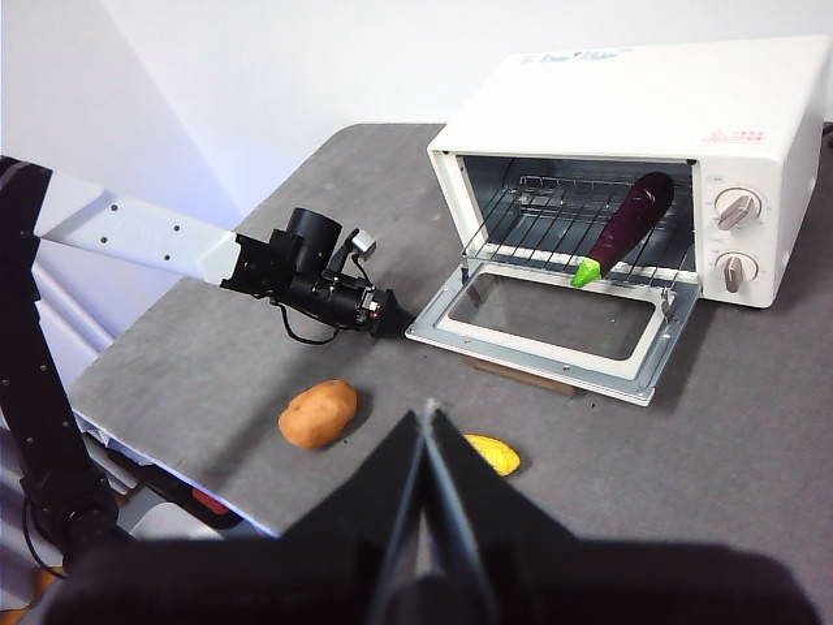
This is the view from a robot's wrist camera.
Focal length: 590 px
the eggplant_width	3.9 cm
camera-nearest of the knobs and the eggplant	the knobs
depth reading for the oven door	69.7 cm
